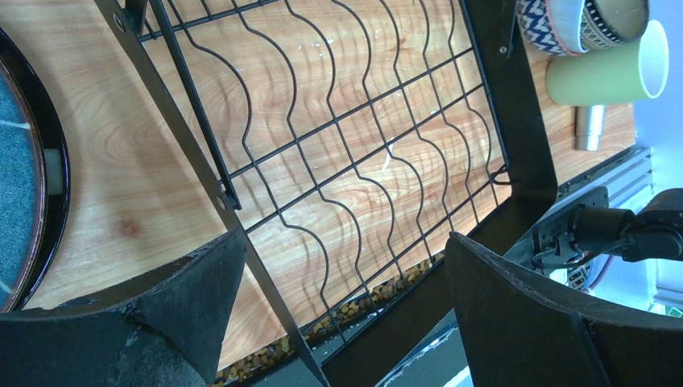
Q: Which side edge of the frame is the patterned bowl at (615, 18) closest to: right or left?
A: right
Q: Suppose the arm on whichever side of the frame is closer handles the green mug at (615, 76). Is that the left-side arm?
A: no
